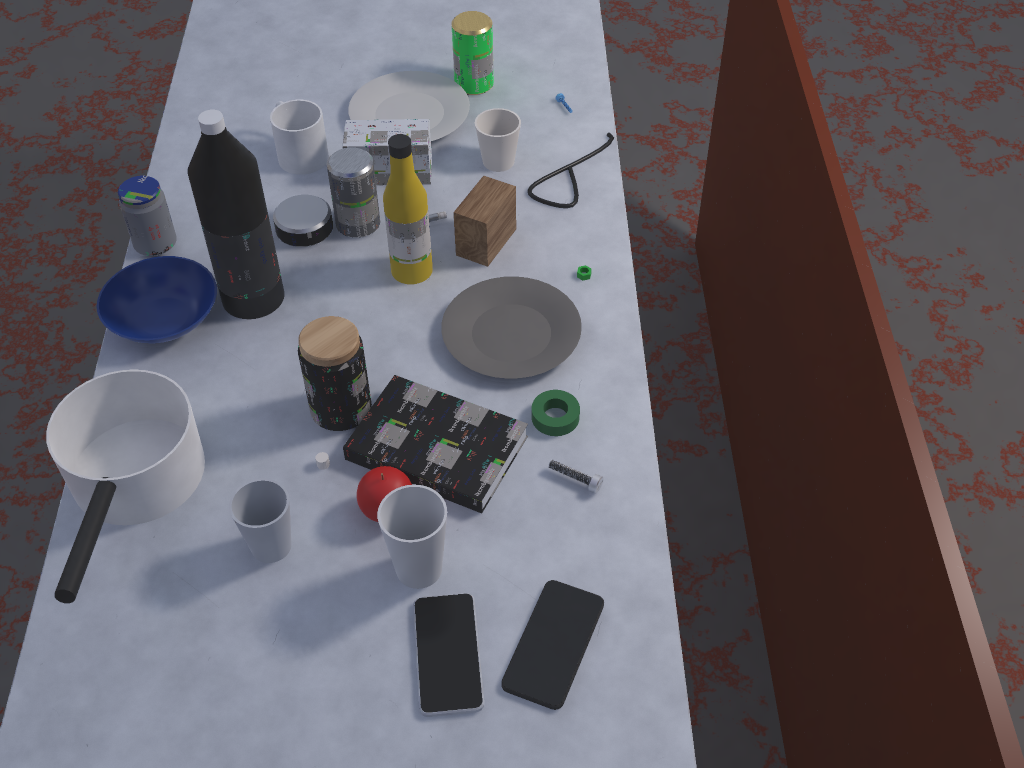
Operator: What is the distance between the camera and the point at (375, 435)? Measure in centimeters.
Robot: Estimated at 153 cm.
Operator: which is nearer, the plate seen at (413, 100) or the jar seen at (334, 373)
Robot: I'd say the jar.
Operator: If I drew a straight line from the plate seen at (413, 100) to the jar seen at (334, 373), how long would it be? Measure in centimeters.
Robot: Estimated: 71 cm.
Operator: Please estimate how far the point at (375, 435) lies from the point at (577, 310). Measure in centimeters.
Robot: Just about 34 cm.
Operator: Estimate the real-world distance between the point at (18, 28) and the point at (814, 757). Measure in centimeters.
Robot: Looks like 296 cm.
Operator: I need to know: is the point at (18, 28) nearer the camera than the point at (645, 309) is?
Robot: no
